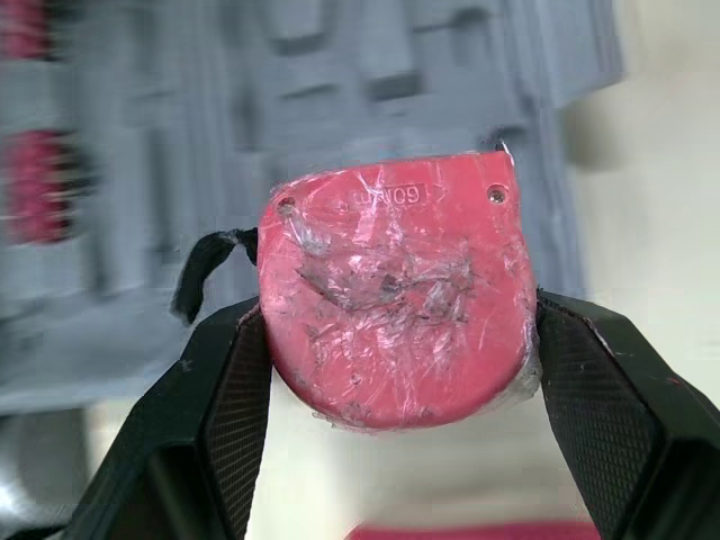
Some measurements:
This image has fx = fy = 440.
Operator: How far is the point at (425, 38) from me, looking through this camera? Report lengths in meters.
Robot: 0.168 meters
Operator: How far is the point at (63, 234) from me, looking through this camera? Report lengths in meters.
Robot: 0.179 meters
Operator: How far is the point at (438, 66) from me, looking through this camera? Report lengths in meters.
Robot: 0.167 meters
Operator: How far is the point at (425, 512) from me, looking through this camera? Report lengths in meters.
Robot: 0.163 meters
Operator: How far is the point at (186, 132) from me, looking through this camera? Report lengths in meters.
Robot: 0.171 meters
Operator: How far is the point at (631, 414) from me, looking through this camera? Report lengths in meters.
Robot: 0.062 meters
